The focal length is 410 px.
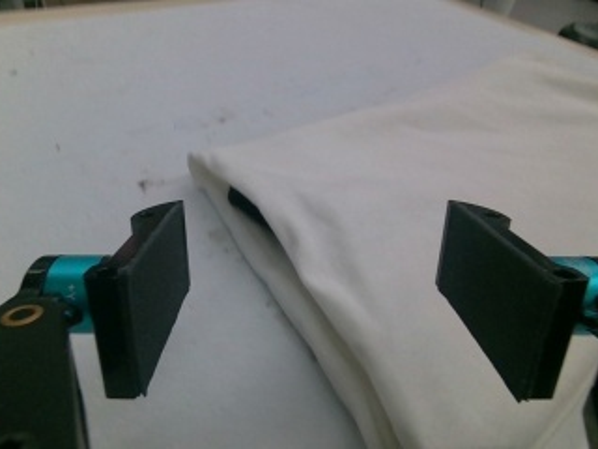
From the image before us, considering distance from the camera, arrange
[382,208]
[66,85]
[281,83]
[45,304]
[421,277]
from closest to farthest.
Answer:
[45,304] < [421,277] < [382,208] < [66,85] < [281,83]

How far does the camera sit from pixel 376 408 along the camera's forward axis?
13.7 centimetres

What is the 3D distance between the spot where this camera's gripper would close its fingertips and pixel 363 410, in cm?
6.1

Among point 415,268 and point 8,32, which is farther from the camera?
point 8,32

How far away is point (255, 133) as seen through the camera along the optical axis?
0.248 metres

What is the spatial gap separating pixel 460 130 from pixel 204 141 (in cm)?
17.6

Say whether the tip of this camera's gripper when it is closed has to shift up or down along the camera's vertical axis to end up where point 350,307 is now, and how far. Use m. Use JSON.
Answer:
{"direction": "down", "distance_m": 0.025}

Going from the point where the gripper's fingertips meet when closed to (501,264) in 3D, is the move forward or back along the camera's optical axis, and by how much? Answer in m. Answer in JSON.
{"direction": "back", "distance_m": 0.027}

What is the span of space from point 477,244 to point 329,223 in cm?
10.7

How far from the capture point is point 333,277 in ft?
0.570

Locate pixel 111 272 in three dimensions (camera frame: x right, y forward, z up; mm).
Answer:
(-33, 70, -8)

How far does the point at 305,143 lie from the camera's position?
9.79 inches

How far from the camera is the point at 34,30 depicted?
31.7 cm

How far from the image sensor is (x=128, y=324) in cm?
7.1

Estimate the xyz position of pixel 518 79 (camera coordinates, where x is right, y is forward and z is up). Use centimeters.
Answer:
(19.6, 37.1, 13.0)

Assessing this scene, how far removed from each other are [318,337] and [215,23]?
336 mm

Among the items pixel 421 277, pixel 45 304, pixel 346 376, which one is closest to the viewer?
pixel 45 304

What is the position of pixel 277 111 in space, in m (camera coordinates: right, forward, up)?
(-0.015, 0.272, 0.076)

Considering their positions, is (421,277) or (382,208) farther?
(382,208)

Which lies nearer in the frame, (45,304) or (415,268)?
(45,304)

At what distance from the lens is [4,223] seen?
0.559 ft

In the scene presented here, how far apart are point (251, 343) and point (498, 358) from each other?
0.086 m

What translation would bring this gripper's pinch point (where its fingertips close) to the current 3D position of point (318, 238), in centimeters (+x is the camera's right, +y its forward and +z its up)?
(0.5, 7.7, 0.1)

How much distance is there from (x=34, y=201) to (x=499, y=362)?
7.69 inches

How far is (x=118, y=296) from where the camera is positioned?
7.0cm

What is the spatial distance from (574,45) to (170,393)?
56.1 centimetres

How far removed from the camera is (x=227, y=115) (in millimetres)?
261
